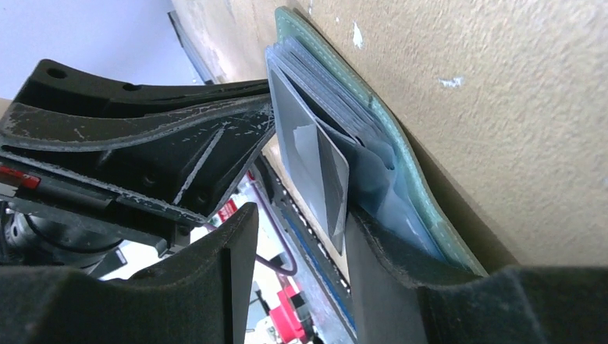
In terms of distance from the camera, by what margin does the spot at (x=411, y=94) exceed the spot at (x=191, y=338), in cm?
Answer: 2.7 centimeters
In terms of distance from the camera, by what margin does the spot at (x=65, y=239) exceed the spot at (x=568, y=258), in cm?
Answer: 11.1 centimeters
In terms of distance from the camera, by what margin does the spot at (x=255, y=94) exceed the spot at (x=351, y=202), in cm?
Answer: 4.0 centimeters
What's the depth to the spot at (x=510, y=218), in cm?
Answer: 7.8 centimeters
